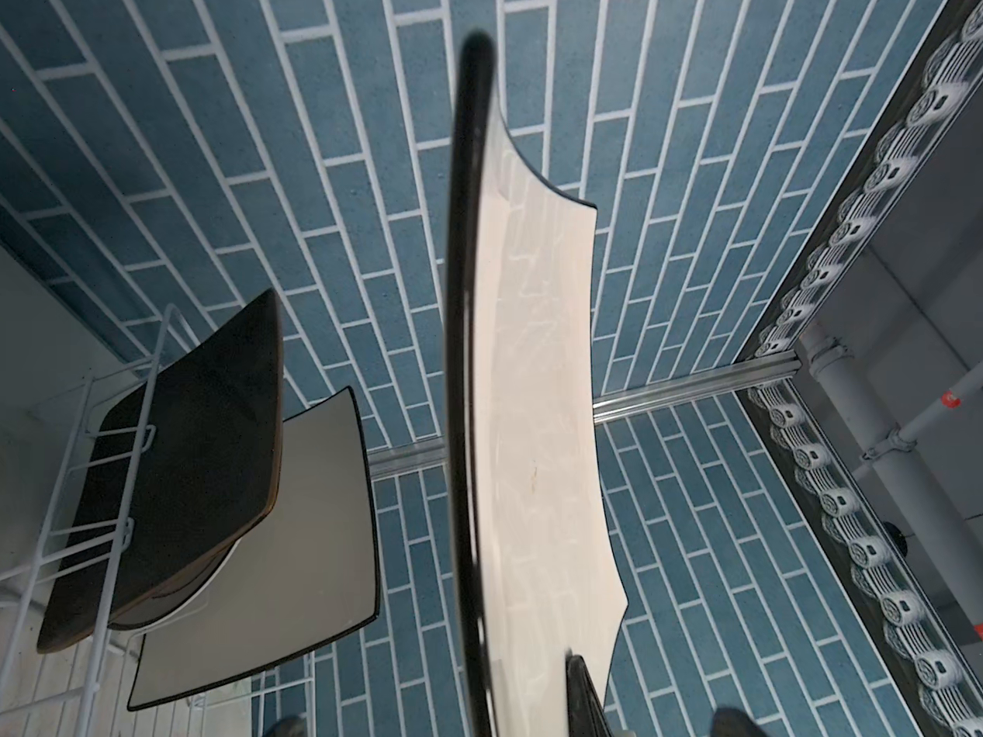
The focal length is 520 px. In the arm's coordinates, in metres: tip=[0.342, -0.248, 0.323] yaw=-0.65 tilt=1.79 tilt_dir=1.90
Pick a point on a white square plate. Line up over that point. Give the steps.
White square plate: pixel (299, 553)
Where the gripper would land: (502, 736)
Gap right in the image ≈ -0.174 m
Gap up in the image ≈ 0.311 m
Image right, in the arm's axes = (cos(yaw), sin(yaw)) = (cos(-0.65), sin(-0.65)) = (0.796, -0.605)
Image up, in the arm's axes = (-sin(yaw), cos(yaw)) = (0.605, 0.796)
Move = gap right × image right + gap up × image up = -0.174 × (0.796, -0.605) + 0.311 × (0.605, 0.796) = (0.050, 0.353) m
Target = tip + move = (0.342, -0.248) + (0.050, 0.353) = (0.392, 0.105) m
Distance to move = √(0.050² + 0.353²) = 0.357 m
Lined up to begin with (within 0.02 m)? 0.357 ≥ 0.02, so no
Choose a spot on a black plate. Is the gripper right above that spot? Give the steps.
Black plate: pixel (187, 472)
Where the gripper would land: (502, 736)
Gap right in the image ≈ -0.197 m
Gap up in the image ≈ 0.198 m
Image right, in the arm's axes = (cos(yaw), sin(yaw)) = (cos(-0.65), sin(-0.65)) = (0.796, -0.605)
Image up, in the arm's axes = (-sin(yaw), cos(yaw)) = (0.605, 0.796)
Move = gap right × image right + gap up × image up = -0.197 × (0.796, -0.605) + 0.198 × (0.605, 0.796) = (-0.037, 0.277) m
Target = tip + move = (0.342, -0.248) + (-0.037, 0.277) = (0.305, 0.029) m
Distance to move = √((-0.037)² + 0.277²) = 0.279 m
Lined up (within 0.02 m)? 0.279 ≥ 0.02, so no
